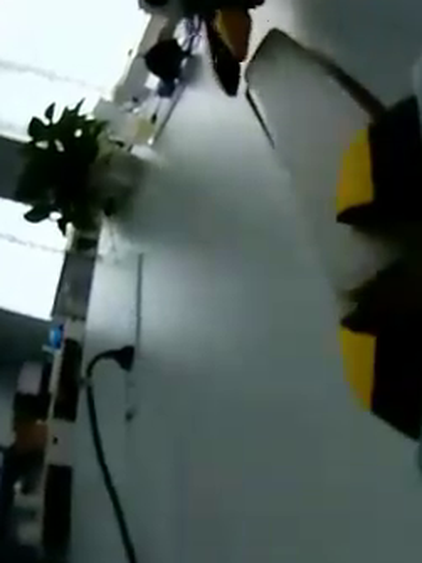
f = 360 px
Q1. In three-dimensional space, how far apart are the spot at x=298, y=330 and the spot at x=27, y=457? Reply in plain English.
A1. Looks like 302.6 cm.

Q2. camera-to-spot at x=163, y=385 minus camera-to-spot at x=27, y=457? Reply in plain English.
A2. About -200.8 cm.

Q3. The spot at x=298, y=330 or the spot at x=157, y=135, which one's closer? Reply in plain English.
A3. The spot at x=298, y=330 is closest.

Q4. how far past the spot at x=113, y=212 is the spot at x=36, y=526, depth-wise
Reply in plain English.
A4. About 81.8 cm further away.

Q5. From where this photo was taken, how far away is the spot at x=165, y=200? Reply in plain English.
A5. 54.8 cm from the camera.

